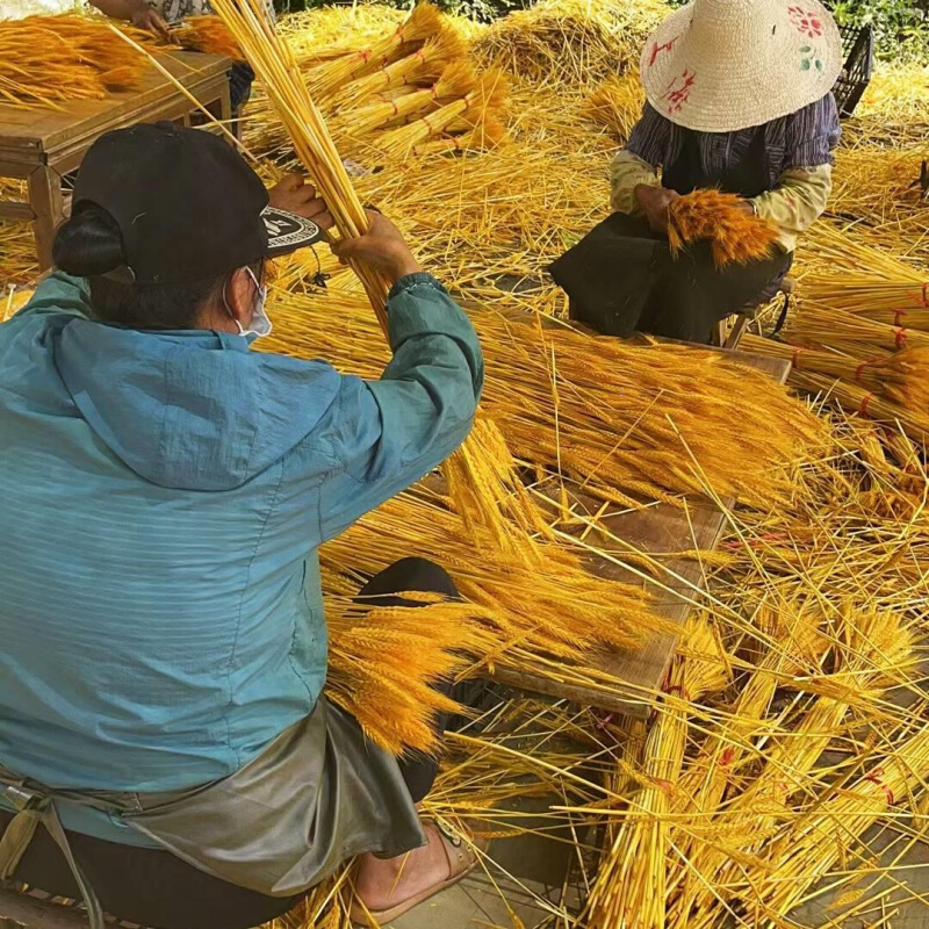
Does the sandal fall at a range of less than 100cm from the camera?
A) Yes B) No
B
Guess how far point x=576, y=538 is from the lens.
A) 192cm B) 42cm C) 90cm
A
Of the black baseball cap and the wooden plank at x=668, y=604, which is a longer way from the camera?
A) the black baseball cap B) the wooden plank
B
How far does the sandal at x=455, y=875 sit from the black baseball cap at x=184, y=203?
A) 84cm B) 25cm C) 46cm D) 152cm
A
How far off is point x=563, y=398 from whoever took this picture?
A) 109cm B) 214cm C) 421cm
B
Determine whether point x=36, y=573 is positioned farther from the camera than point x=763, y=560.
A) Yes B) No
B
